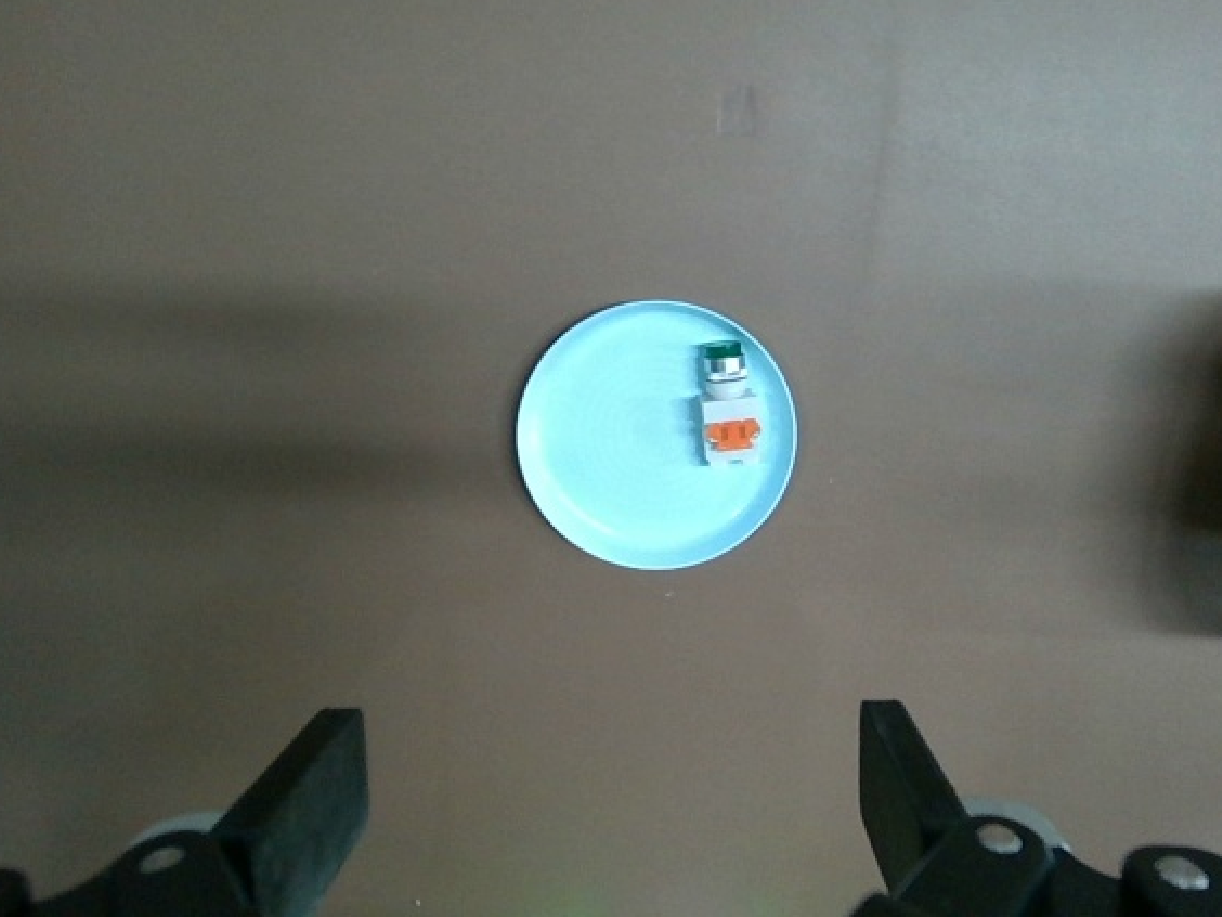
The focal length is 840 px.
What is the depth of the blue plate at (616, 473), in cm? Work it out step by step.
Actual span: about 18.3 cm
Edge pixels: (518, 435), (796, 435)
Span in the image = 796 - 518 = 278 px
Distance = focal length * actual span / span in the image = 840 * 18.3 / 278 = 55.3 cm
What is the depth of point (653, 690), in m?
0.616
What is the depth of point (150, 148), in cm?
51.7
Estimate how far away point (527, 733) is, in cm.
62.2
